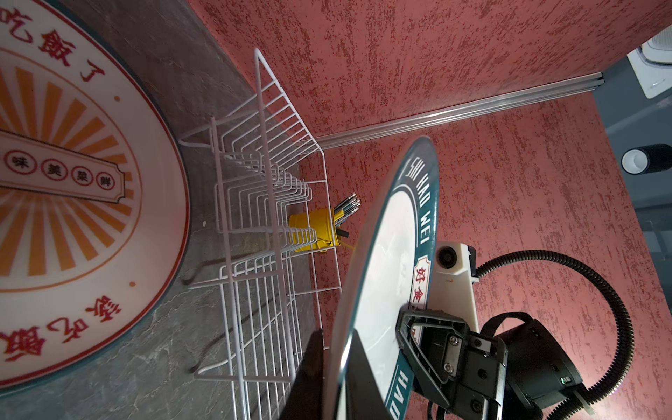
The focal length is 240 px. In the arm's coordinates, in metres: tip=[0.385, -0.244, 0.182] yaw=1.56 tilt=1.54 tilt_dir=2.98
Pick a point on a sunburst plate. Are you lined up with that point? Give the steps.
Sunburst plate: at (72, 200)
Spot straight below the gripper: left of the image
Offset right in the image ~ -0.048 m (as if seen from straight overhead; perspective puts the point's pixel right of the landing spot)
Offset up in the image ~ 0.082 m
Image right, in the arm's axes = (cos(yaw), sin(yaw)) = (cos(1.56), sin(1.56)) = (0.011, 1.000)
Image up, in the arm's axes = (-sin(yaw), cos(yaw)) = (-1.000, 0.011)
Move = offset right * image right + offset up * image up = -0.048 * (0.011, 1.000) + 0.082 * (-1.000, 0.011) = (-0.083, -0.047) m
Target = tip + move = (0.385, -0.244) + (-0.083, -0.047) = (0.302, -0.291) m
Length of the move = sqrt((-0.083)**2 + (-0.047)**2) = 0.095 m
Lined up (within 0.02 m)? 0.095 >= 0.02, so no
